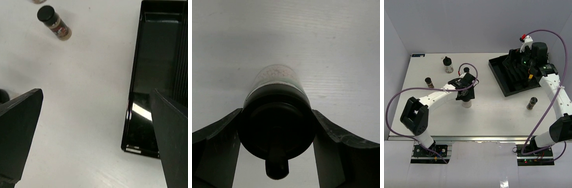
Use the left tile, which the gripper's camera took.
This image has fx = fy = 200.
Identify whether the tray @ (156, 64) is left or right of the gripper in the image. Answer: right
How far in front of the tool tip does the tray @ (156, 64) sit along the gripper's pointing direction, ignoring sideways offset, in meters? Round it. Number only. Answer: 0.21
